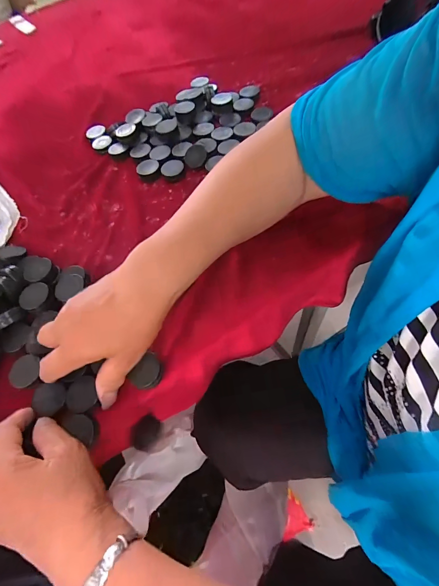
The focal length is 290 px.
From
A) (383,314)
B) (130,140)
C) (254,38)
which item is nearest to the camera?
(383,314)

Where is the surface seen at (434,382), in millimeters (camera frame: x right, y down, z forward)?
(143, 60, 194)

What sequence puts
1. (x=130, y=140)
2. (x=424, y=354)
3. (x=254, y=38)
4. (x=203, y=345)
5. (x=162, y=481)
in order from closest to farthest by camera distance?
(x=424, y=354), (x=203, y=345), (x=130, y=140), (x=162, y=481), (x=254, y=38)

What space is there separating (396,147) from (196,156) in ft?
0.871

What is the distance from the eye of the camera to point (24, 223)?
0.406m

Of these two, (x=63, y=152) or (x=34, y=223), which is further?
(x=63, y=152)

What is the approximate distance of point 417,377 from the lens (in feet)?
0.676

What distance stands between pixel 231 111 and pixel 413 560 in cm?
56.9

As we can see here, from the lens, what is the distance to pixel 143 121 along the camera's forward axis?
1.480ft

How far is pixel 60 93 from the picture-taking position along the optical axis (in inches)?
22.66

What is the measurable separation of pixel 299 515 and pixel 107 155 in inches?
37.38

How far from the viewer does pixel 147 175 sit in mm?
413

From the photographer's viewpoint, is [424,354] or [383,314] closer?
[424,354]

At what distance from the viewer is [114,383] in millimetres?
262

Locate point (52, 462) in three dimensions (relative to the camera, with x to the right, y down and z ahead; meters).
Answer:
(-0.117, 0.119, 0.205)

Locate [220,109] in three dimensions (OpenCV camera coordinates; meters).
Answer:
(0.001, -0.284, 0.450)

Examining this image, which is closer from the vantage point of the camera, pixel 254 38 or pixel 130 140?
pixel 130 140

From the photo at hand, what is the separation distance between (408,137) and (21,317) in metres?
0.388

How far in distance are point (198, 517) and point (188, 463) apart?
18.4 cm

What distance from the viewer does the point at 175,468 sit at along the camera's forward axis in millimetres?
582

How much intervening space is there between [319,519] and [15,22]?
5.131ft

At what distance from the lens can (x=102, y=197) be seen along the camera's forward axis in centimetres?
41.4

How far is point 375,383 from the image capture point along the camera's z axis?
0.273 m
